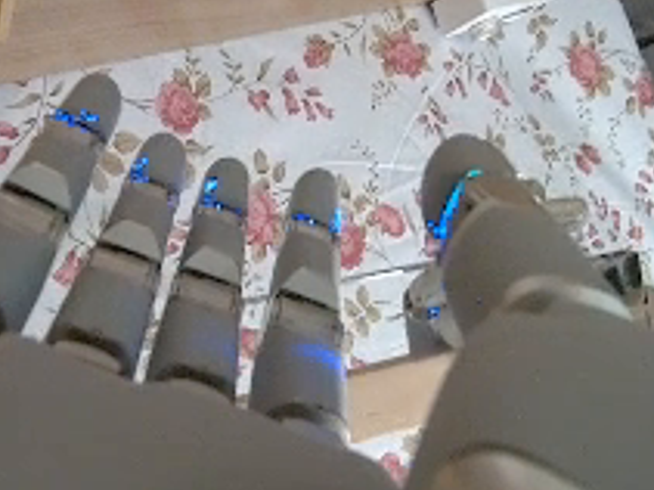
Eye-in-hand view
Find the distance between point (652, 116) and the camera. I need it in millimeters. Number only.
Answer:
1091
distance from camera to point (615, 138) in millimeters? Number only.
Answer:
1039
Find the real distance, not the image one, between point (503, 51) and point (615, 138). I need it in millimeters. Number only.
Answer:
217
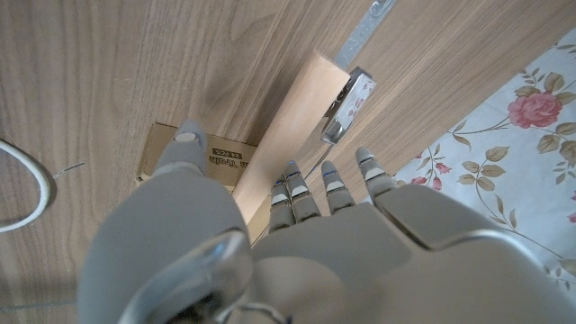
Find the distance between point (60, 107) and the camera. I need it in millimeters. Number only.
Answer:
166
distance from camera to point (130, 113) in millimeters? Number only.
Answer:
184
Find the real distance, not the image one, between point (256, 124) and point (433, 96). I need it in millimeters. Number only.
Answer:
248
